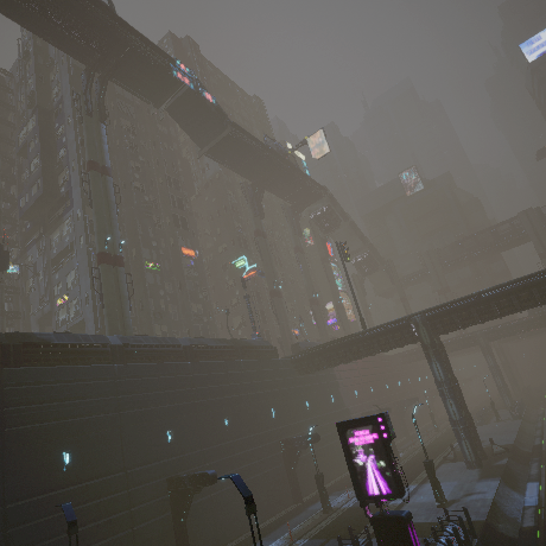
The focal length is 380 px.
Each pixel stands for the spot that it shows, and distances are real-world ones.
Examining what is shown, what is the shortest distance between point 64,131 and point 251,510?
44.6 metres

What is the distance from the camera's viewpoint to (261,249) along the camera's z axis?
2036 inches

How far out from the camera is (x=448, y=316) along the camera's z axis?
31194mm

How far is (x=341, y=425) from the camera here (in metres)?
16.7

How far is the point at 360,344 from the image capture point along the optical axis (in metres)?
34.2

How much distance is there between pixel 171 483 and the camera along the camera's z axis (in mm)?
21130

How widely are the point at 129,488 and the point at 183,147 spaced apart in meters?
60.0

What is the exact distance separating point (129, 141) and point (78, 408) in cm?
3738

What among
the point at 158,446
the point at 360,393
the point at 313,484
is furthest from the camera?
the point at 360,393

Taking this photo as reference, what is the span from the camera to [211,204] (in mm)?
61948

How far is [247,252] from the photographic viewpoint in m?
58.8

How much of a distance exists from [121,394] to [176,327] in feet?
69.4

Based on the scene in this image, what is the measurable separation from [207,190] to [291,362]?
36322 mm

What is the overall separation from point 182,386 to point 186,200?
115 ft

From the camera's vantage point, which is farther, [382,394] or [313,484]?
[382,394]

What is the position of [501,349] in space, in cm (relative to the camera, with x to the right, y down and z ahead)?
(4385, 1500, 7598)

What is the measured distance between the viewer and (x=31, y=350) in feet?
61.5

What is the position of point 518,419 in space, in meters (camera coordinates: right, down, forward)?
(29.39, 17.80, 47.04)

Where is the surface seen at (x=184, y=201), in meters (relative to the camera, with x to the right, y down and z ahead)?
(-12.03, -9.56, 50.95)

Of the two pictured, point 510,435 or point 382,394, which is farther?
point 382,394

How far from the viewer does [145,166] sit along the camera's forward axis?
4975 centimetres

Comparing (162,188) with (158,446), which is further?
(162,188)

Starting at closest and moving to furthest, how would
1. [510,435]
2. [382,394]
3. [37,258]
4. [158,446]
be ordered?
[158,446]
[510,435]
[37,258]
[382,394]
